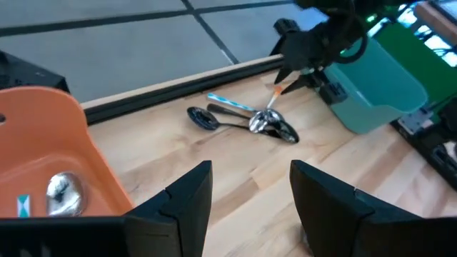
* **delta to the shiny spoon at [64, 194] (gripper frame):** 0.225 m left, 0.123 m down, 0.152 m forward
